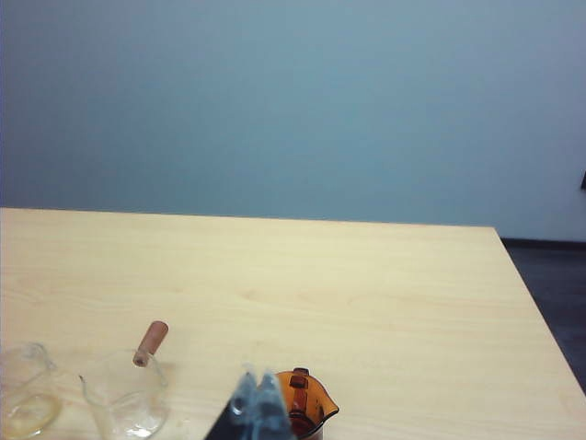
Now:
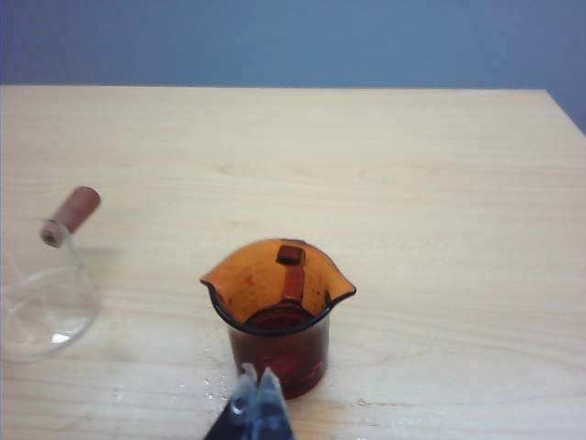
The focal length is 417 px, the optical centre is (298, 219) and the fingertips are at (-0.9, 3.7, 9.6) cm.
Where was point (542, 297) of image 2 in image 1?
[468, 408]
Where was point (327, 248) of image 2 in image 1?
[324, 365]
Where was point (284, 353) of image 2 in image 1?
out of view
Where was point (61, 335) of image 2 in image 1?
[145, 431]
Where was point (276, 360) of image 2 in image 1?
out of view
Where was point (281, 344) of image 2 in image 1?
out of view
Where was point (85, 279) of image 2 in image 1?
[157, 388]
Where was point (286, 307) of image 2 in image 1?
[294, 415]
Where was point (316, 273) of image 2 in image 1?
[315, 395]
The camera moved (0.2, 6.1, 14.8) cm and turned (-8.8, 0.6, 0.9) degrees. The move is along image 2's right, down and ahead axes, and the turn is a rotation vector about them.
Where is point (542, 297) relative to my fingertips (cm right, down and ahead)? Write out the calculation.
Same point in image 1: (468, 408)
Lens distortion: small
Corrected for the turn = (468, 408) rotated by (8.8, -0.6, -0.9) degrees = (456, 332)
Parallax in x = 456 - 542 = -86 px
Pixels from centre = 456 - 298 = 158 px
Depth = (focal length * move right - pixels from centre * move ahead) / parallax = (417 * 0.2 - 158 * 14.8) / (-86) = (83.4 - 2338.4) / (-86) = -2255 / (-86) = 26.2 cm
Right of the camera ≈ 15.1 cm
Down from the camera ≈ 4.9 cm
From the fingertips = (right, down, depth) - fingertips = (15.1, 4.9, 26.2) - (-0.9, 3.7, 9.6) = (16.0, 1.2, 16.6) cm
Would the fingertips close on that exact spot? no
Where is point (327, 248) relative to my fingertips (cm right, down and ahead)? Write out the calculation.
Same point in image 1: (324, 365)
Lens distortion: small
Corrected for the turn = (324, 365) rotated by (8.8, -0.6, -0.9) degrees = (320, 296)
Parallax in y = 296 - 248 = 48 px
Pixels from centre = 296 - 219 = 77 px
Depth = (focal length * move down - pixels from centre * move ahead) / parallax = (417 * 6.1 - 77 * 14.8) / 48 = (2543.7 - 1139.6) / 48 = 1404.1 / 48 = 29.3 cm
Right of the camera = (x - centre x) * depth / focal length = (327 - 298) * 29.3 / 417 = 2.0 cm
Down from the camera = (y - centre y) * depth / focal length = (248 - 219) * 29.3 / 417 = 2.0 cm
From the fingertips = (right, down, depth) - fingertips = (2.0, 2.0, 29.3) - (-0.9, 3.7, 9.6) = (2.9, -1.7, 19.7) cm
Would the fingertips close on that exact spot? no
